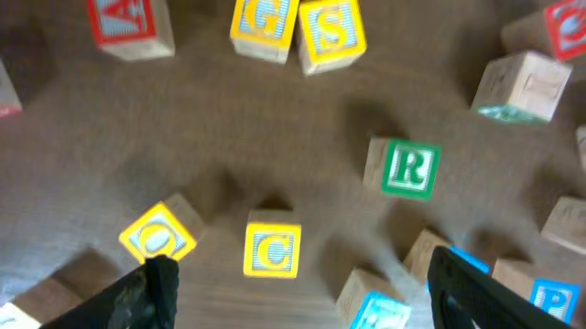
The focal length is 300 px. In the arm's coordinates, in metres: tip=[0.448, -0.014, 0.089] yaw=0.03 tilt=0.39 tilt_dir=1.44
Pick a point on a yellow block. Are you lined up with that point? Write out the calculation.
Yellow block: at (273, 238)
Going straight down, the gripper lands at: (282, 212)
Offset right in the image ≈ -0.005 m
Offset up in the image ≈ -0.011 m
Image right, in the arm's axes = (cos(yaw), sin(yaw)) = (cos(0.03), sin(0.03)) = (1.000, 0.030)
Image up, in the arm's axes = (-sin(yaw), cos(yaw)) = (-0.030, 1.000)
Move = offset right × image right + offset up × image up = -0.005 × (1.000, 0.030) + (-0.011) × (-0.030, 1.000) = (-0.005, -0.011) m
Goal = tip + move = (0.448, -0.014) + (-0.005, -0.011) = (0.443, -0.025) m
Length of the move = √((-0.005)² + (-0.011)²) = 0.012 m
Lined up (within 0.02 m)? 0.012 < 0.02, so yes
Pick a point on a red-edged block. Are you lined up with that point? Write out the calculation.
Red-edged block: at (131, 22)
Going straight down, the gripper lands at: (282, 212)
Offset right in the image ≈ -0.076 m
Offset up in the image ≈ 0.099 m
Image right, in the arm's axes = (cos(yaw), sin(yaw)) = (cos(0.03), sin(0.03)) = (1.000, 0.030)
Image up, in the arm's axes = (-sin(yaw), cos(yaw)) = (-0.030, 1.000)
Move = offset right × image right + offset up × image up = -0.076 × (1.000, 0.030) + 0.099 × (-0.030, 1.000) = (-0.079, 0.097) m
Goal = tip + move = (0.448, -0.014) + (-0.079, 0.097) = (0.369, 0.083) m
Length of the move = √((-0.079)² + 0.097²) = 0.125 m
Lined up (within 0.02 m)? 0.125 ≥ 0.02, so no
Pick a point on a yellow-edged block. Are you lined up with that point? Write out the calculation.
Yellow-edged block: at (263, 21)
Going straight down, the gripper lands at: (282, 212)
Offset right in the image ≈ -0.012 m
Offset up in the image ≈ 0.102 m
Image right, in the arm's axes = (cos(yaw), sin(yaw)) = (cos(0.03), sin(0.03)) = (1.000, 0.030)
Image up, in the arm's axes = (-sin(yaw), cos(yaw)) = (-0.030, 1.000)
Move = offset right × image right + offset up × image up = -0.012 × (1.000, 0.030) + 0.102 × (-0.030, 1.000) = (-0.015, 0.102) m
Goal = tip + move = (0.448, -0.014) + (-0.015, 0.102) = (0.433, 0.088) m
Length of the move = √((-0.015)² + 0.102²) = 0.103 m
Lined up (within 0.02 m)? 0.103 ≥ 0.02, so no
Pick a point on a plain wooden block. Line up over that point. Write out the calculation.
Plain wooden block: at (564, 228)
Going straight down, the gripper lands at: (282, 212)
Offset right in the image ≈ 0.185 m
Offset up in the image ≈ -0.013 m
Image right, in the arm's axes = (cos(yaw), sin(yaw)) = (cos(0.03), sin(0.03)) = (1.000, 0.030)
Image up, in the arm's axes = (-sin(yaw), cos(yaw)) = (-0.030, 1.000)
Move = offset right × image right + offset up × image up = 0.185 × (1.000, 0.030) + (-0.013) × (-0.030, 1.000) = (0.185, -0.007) m
Goal = tip + move = (0.448, -0.014) + (0.185, -0.007) = (0.633, -0.021) m
Length of the move = √(0.185² + (-0.007)²) = 0.185 m
Lined up to begin with (within 0.02 m)? 0.185 ≥ 0.02, so no
